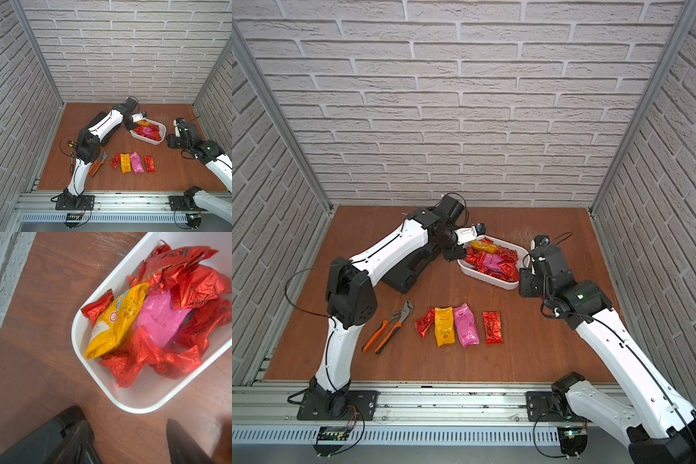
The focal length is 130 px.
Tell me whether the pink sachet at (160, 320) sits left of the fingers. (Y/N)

N

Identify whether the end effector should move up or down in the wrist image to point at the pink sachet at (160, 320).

up

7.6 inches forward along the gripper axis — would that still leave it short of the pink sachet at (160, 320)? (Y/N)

N

